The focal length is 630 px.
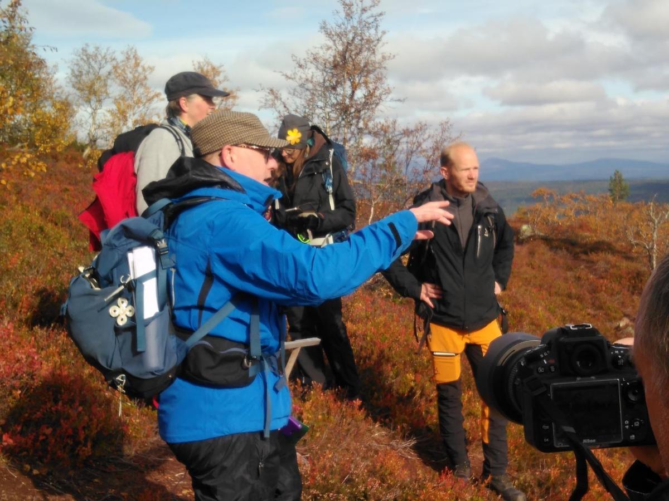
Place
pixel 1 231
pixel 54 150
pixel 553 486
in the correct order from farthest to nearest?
pixel 54 150, pixel 1 231, pixel 553 486

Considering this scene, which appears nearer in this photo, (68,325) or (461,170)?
(68,325)

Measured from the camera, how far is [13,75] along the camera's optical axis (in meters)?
16.9

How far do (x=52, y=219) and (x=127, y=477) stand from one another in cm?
831

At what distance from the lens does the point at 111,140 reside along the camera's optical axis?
31750mm

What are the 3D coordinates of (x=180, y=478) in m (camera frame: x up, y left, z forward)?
(-1.59, 1.07, 4.39)

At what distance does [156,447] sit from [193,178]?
2.85m

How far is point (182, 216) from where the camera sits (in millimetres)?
2494

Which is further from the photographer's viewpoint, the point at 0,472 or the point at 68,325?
the point at 0,472

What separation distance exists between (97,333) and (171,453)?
2.55 m

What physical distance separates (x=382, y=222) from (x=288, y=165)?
3.13 meters

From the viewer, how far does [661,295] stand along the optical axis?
111 cm

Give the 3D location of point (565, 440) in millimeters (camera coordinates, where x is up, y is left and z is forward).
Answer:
(-487, -590, 1618)

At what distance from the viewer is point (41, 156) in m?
19.7

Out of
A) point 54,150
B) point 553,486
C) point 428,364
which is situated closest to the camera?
point 553,486

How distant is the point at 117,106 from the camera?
3241 cm

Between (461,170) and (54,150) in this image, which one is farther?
(54,150)

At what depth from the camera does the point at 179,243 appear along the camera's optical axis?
8.08 ft

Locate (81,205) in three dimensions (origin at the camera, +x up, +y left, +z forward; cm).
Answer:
(97, 545, 1359)

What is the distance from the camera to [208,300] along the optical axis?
8.05 feet

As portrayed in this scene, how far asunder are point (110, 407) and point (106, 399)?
0.10 meters

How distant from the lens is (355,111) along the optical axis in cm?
1173

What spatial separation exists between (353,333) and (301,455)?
274cm
